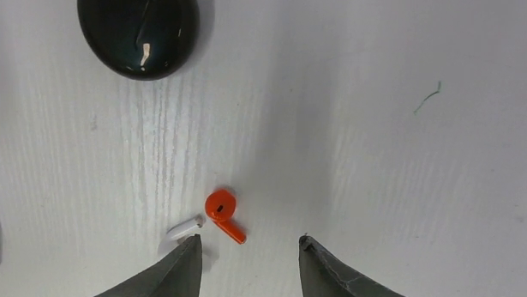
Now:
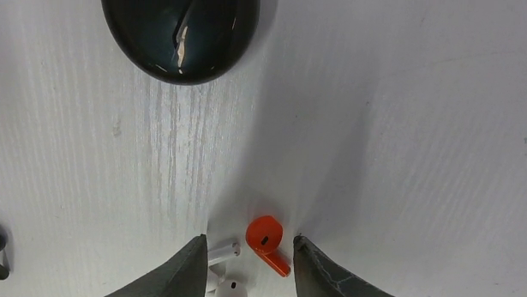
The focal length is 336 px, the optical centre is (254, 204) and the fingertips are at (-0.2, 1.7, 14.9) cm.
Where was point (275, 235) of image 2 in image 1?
[229, 204]
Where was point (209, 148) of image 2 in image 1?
[170, 135]
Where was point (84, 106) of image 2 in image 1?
[65, 106]
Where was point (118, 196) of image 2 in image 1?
[96, 183]
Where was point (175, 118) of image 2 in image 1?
[141, 112]
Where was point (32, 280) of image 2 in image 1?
[19, 268]
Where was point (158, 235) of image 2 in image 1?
[132, 216]
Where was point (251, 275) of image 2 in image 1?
[214, 248]
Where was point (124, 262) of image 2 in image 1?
[103, 244]
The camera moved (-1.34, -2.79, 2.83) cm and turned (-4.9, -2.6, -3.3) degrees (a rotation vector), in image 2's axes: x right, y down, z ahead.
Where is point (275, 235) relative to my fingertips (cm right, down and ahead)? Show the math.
In image 1: (229, 204)
Lens distortion: small
Corrected for the turn = (229, 204) rotated by (4.9, 2.6, 3.3) degrees = (245, 174)
Parallax in y = 174 - 235 = -61 px
Pixels from centre = 174 - 204 = -30 px
Depth = (focal length * move down - pixels from centre * move ahead) / parallax = (336 * (-2.79) - (-30) * 2.83) / (-61) = (-937.44 - (-84.9)) / (-61) = -852.54 / (-61) = 14.0 cm
Right of the camera = (x - centre x) * depth / focal length = (275 - 254) * 14.0 / 336 = 0.9 cm
Down from the camera = (y - centre y) * depth / focal length = (235 - 204) * 14.0 / 336 = 1.3 cm
From the fingertips = (right, down, depth) - fingertips = (0.9, 1.3, 14.0) - (-0.2, 1.7, 14.9) = (1.1, -0.4, -0.9) cm
Between the fingers? yes
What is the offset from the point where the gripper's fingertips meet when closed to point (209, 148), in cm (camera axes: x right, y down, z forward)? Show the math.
In image 1: (170, 135)
Lens distortion: small
Corrected for the turn = (170, 135) rotated by (4.9, 2.6, 3.3) degrees = (189, 101)
Parallax in y = 101 - 148 = -47 px
Pixels from centre = 101 - 204 = -103 px
Depth = (focal length * move down - pixels from centre * move ahead) / parallax = (336 * (-2.79) - (-103) * 2.83) / (-47) = (-937.44 - (-291.49)) / (-47) = -645.95 / (-47) = 13.7 cm
Right of the camera = (x - centre x) * depth / focal length = (209 - 254) * 13.7 / 336 = -1.8 cm
Down from the camera = (y - centre y) * depth / focal length = (148 - 204) * 13.7 / 336 = -2.3 cm
From the fingertips = (right, down, depth) - fingertips = (-1.8, -2.3, 13.7) - (-0.2, 1.7, 14.9) = (-1.6, -4.0, -1.2) cm
Between the fingers? no
